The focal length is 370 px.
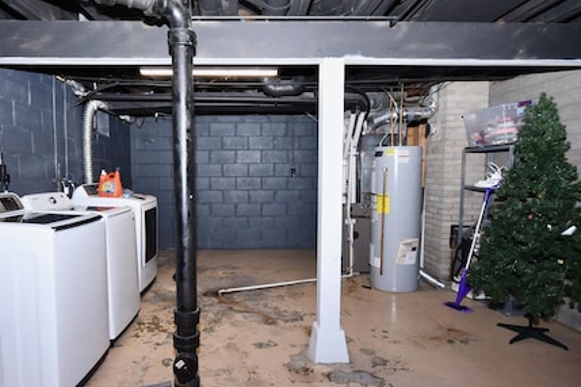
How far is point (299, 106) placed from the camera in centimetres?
473

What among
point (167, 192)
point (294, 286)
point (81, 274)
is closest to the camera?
point (81, 274)

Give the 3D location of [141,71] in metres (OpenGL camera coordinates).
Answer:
(-1.34, 1.09, -3.25)

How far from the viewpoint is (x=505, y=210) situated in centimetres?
320

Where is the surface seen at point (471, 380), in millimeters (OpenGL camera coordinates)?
(1155, -1220, -2516)

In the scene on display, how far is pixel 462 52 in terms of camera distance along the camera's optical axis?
269cm

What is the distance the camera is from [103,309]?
7.82ft

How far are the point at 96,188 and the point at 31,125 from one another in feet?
2.94

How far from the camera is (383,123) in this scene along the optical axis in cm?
507

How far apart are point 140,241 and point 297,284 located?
6.25ft

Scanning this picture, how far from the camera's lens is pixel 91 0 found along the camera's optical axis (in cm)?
234

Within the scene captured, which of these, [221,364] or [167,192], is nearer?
[221,364]

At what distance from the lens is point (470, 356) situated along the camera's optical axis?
2.86 meters

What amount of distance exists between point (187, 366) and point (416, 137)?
465 centimetres

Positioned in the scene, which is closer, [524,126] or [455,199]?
[524,126]

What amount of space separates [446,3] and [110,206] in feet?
10.1

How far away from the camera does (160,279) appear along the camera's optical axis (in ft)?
14.8

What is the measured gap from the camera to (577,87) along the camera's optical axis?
3464 millimetres

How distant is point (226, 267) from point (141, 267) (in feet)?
5.40

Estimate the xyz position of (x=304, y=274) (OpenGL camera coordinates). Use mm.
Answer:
(148, -1076, -4967)

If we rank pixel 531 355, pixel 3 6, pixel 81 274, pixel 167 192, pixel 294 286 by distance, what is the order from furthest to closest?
1. pixel 167 192
2. pixel 294 286
3. pixel 531 355
4. pixel 3 6
5. pixel 81 274

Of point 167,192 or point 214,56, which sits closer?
point 214,56

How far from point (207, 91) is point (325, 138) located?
2.82m
